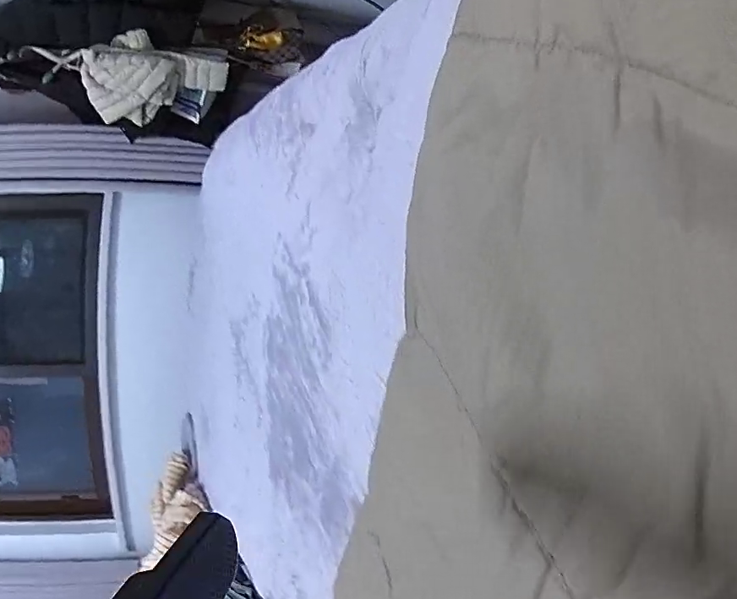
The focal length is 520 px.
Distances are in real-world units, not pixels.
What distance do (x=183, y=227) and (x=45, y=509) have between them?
55.29 inches

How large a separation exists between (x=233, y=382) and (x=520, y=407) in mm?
684

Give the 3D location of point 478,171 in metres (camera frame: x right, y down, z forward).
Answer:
(0.029, -0.036, 0.138)

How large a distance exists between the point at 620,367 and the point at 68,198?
209.0cm

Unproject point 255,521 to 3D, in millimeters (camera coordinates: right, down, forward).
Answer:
(-158, 287, 632)

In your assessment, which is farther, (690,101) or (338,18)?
(338,18)

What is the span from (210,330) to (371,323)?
0.809 meters

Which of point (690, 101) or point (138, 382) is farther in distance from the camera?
point (138, 382)

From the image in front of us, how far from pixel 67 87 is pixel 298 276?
1639mm

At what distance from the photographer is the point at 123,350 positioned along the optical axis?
1799mm

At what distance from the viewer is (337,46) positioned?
276 millimetres

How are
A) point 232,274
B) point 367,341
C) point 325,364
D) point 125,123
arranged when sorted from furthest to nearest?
point 125,123 > point 232,274 > point 325,364 > point 367,341

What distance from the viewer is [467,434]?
0.464 feet

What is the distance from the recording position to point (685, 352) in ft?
0.262

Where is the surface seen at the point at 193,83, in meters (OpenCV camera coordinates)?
(-0.542, -0.657, 1.413)

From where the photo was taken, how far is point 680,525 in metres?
0.078

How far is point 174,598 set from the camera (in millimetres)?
77

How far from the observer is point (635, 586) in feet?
0.272

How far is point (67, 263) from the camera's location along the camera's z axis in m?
1.783

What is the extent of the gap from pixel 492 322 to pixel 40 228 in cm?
209.2

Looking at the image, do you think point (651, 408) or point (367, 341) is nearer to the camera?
point (651, 408)

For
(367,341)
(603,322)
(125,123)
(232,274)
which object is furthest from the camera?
(125,123)

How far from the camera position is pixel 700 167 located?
3.05 inches
